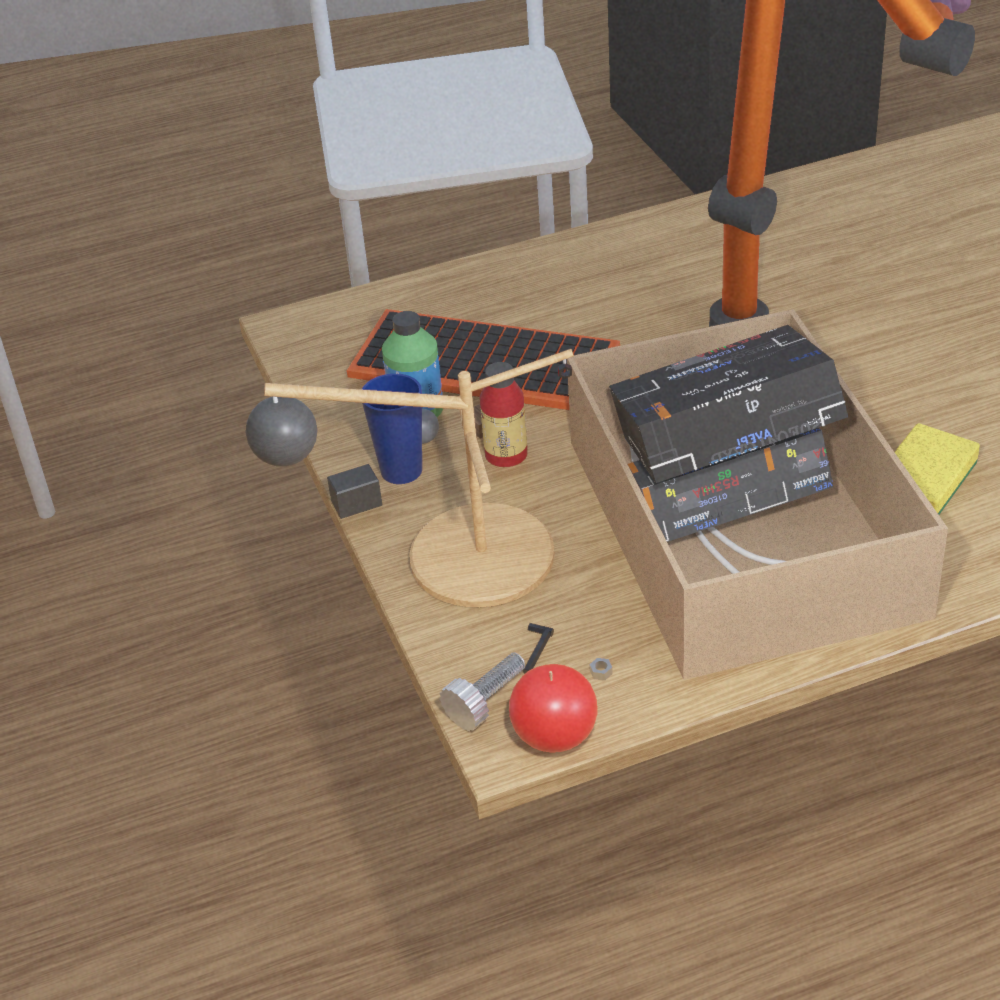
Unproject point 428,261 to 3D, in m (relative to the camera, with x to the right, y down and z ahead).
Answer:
(-0.143, -0.477, 3.430)

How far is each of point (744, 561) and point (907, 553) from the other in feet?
0.65

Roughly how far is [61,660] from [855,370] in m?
1.33

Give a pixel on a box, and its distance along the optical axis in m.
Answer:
(728, 402), 1.635 m

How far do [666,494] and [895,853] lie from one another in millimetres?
809

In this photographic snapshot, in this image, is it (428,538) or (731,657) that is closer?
(731,657)

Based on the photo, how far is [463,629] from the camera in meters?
1.71

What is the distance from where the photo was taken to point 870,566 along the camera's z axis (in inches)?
63.34

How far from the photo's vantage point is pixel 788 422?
5.408ft

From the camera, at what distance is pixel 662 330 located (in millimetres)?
2076

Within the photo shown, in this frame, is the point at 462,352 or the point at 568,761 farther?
the point at 462,352

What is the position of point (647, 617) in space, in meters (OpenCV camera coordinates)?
(0.147, 0.117, 1.709)

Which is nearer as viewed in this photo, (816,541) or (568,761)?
(568,761)

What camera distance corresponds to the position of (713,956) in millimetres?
2172

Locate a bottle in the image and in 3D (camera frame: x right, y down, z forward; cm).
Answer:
(503, 419), at (0.4, -8.7, 185.6)

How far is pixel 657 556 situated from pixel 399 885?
84.5cm

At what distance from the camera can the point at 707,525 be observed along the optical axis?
1.75 meters

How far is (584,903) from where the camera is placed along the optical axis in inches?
88.40

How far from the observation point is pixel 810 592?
5.283 feet
